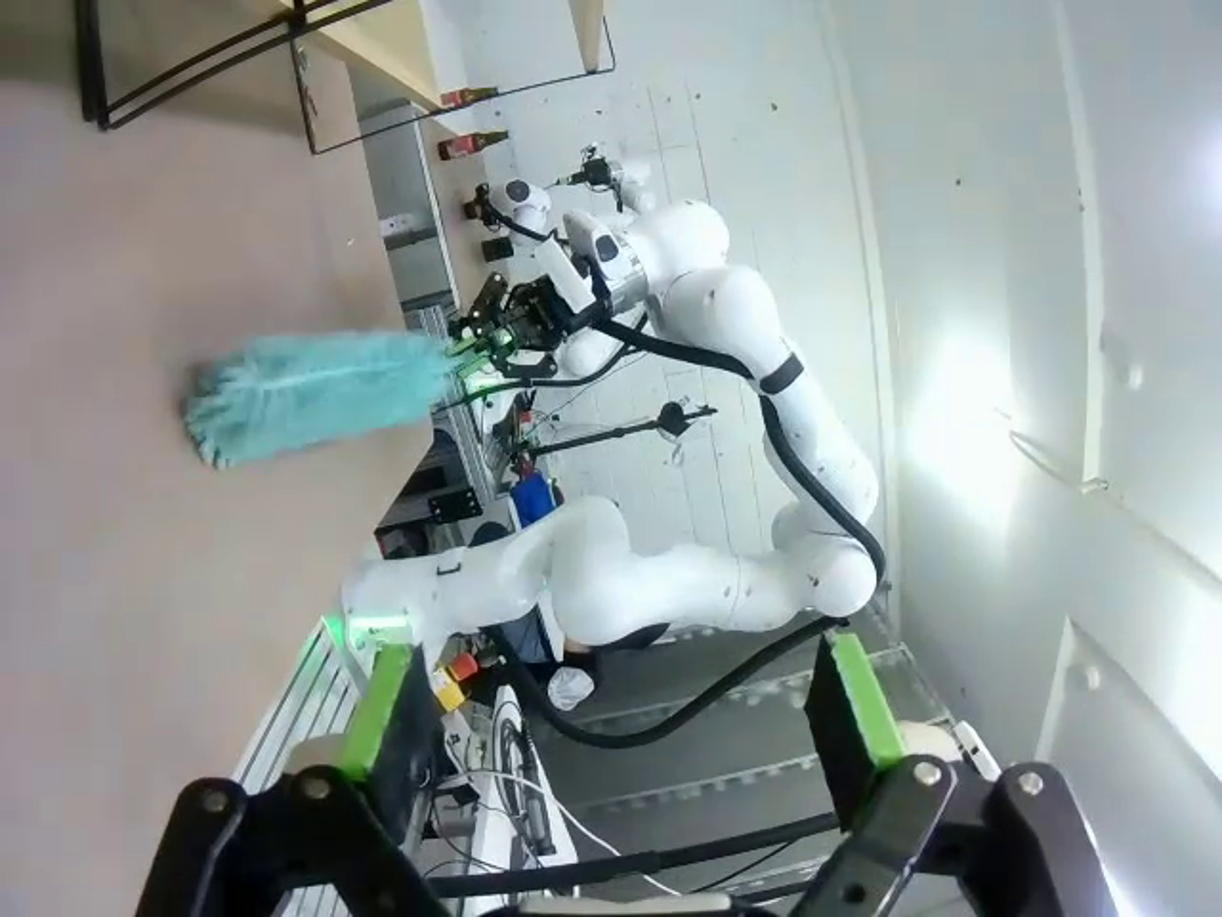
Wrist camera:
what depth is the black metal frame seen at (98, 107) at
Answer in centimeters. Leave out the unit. 31.0
